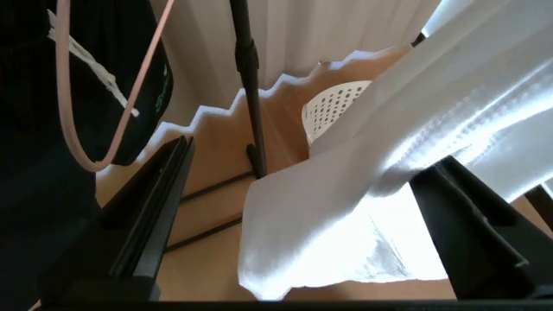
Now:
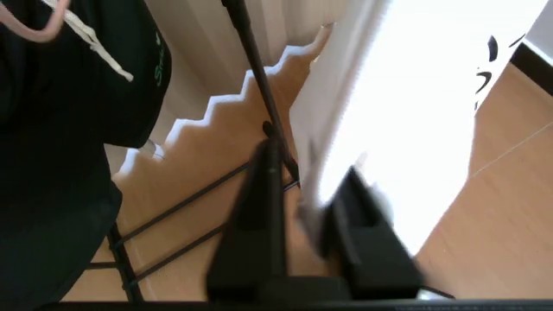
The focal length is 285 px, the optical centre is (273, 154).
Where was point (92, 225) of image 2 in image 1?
[68, 240]
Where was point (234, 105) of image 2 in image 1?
[221, 119]
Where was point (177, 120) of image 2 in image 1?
[163, 123]
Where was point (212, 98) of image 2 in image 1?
[201, 107]
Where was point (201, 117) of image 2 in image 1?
[187, 124]
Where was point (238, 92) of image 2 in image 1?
[228, 108]
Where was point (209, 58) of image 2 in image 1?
[207, 75]
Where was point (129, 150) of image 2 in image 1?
hidden
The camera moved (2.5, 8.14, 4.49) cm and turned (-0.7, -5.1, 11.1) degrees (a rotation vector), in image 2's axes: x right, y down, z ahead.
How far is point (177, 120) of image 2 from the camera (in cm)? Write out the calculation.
Same point in image 1: (163, 123)
Lens distortion: small
Corrected for the turn = (163, 123) rotated by (0.7, 5.1, -11.1) degrees = (187, 139)
Shift in y = 139 − 120 = 19 px
Pixels from centre = 139 − 154 = -15 px
Depth = (focal length × move down − pixels from centre × move ahead) ÷ shift = (285 × 8.14 − (-15) × 4.49) ÷ 19 = (2319.9 − (-67.35)) ÷ 19 = 2387.25 ÷ 19 = 125.6 cm
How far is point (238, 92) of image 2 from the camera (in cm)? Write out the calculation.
Same point in image 1: (228, 108)
Lens distortion: small
Corrected for the turn = (228, 108) rotated by (0.7, 5.1, -11.1) degrees = (245, 112)
Shift in y = 112 − 92 = 20 px
Pixels from centre = 112 − 154 = -42 px
Depth = (focal length × move down − pixels from centre × move ahead) ÷ shift = (285 × 8.14 − (-42) × 4.49) ÷ 20 = (2319.9 − (-188.58)) ÷ 20 = 2508.48 ÷ 20 = 125.4 cm
